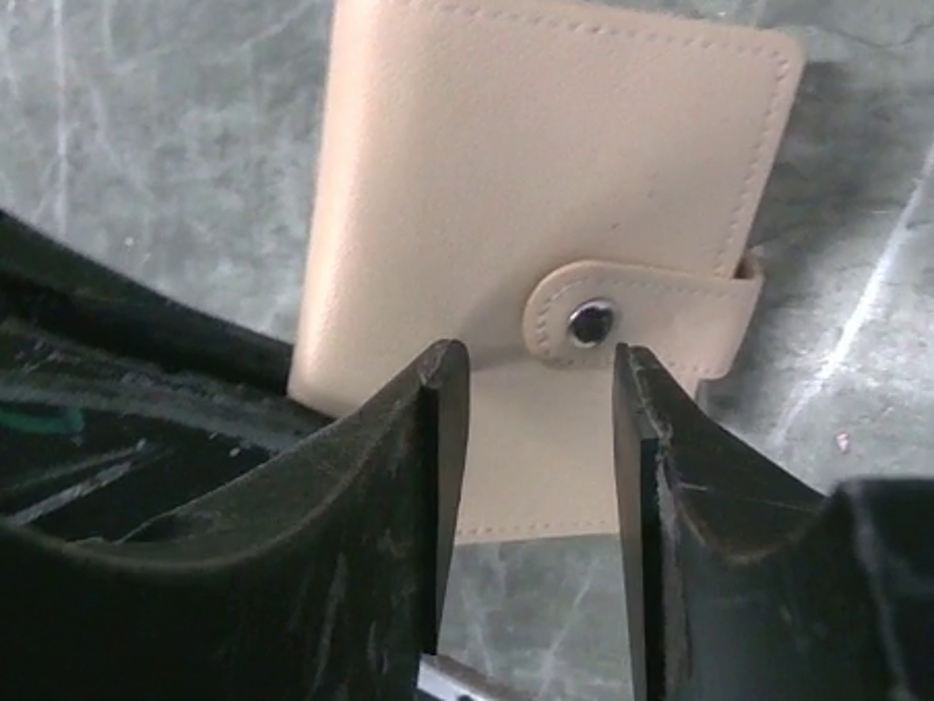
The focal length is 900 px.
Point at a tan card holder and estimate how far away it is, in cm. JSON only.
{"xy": [554, 129], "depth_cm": 13.9}
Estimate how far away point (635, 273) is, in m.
0.15
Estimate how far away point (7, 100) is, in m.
0.35
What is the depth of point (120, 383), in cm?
13.8
